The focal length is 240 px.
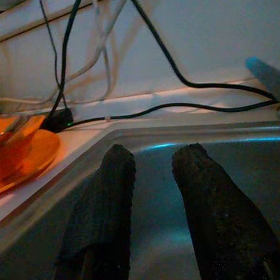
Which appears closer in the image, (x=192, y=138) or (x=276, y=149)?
(x=276, y=149)

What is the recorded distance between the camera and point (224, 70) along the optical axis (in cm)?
32.8

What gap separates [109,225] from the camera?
6.0cm

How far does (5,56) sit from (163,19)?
15.10 inches

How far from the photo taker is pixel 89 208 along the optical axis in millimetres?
65

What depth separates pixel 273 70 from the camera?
229 millimetres

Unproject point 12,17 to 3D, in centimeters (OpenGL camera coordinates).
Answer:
(-23.5, 22.6, -42.7)

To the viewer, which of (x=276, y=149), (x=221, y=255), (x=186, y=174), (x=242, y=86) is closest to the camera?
(x=221, y=255)

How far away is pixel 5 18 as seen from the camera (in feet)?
1.430

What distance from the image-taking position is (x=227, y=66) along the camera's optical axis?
1.057 feet

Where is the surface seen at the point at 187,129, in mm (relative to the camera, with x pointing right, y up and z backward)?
(66, 14, -323)

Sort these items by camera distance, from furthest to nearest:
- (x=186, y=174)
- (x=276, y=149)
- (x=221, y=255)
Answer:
(x=276, y=149) → (x=186, y=174) → (x=221, y=255)

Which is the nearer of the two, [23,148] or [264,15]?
[264,15]

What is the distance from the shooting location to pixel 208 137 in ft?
0.954

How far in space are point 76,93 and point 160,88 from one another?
0.180 metres

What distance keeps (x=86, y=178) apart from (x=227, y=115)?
0.208 m

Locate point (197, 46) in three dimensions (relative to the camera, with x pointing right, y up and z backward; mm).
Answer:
(81, 131, -325)

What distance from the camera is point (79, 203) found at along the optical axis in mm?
69

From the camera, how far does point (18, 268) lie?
0.713 ft

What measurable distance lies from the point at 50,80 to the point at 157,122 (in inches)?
9.79

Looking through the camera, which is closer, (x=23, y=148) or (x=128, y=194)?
(x=128, y=194)

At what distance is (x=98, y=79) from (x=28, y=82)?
0.188 meters

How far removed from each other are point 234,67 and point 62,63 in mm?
251
